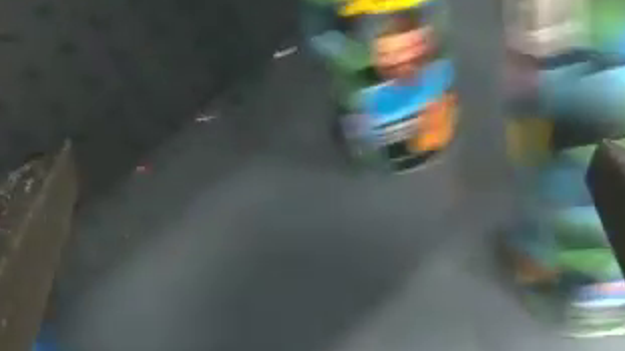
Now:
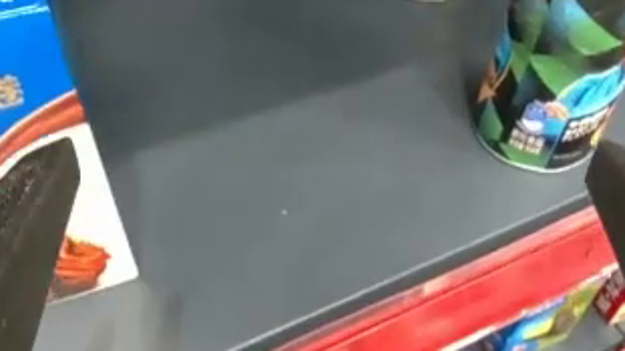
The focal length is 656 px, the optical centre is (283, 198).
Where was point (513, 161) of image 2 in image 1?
[587, 331]
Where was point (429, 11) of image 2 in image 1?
[424, 178]
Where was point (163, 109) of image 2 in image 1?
out of view
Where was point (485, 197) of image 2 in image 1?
out of view
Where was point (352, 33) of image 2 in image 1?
[360, 237]
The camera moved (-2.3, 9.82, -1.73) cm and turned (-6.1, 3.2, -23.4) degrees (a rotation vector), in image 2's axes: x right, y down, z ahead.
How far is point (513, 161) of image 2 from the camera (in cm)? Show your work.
Match in image 1: (587, 331)
Lens distortion: small
With the camera's turn undone = (587, 331) rotated by (6.1, -3.2, 23.4) degrees = (478, 356)
Parallax in y = 356 - 161 = 195 px
Pixels from centre = 356 - 198 = 158 px
Depth = (focal length * move down - pixels from centre * move ahead) / parallax = (656 * 9.82 - 158 * (-1.73)) / 195 = (6441.92 - (-273.34)) / 195 = 6715.26 / 195 = 34.4 cm
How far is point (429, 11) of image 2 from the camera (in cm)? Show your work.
Match in image 1: (424, 178)
Lens distortion: small
With the camera's turn undone = (424, 178) rotated by (6.1, -3.2, 23.4) degrees = (398, 160)
Parallax in y = 160 - 11 = 149 px
Pixels from centre = 160 - 198 = -38 px
Depth = (focal length * move down - pixels from centre * move ahead) / parallax = (656 * 9.82 - (-38) * (-1.73)) / 149 = (6441.92 - 65.74) / 149 = 6376.18 / 149 = 42.8 cm
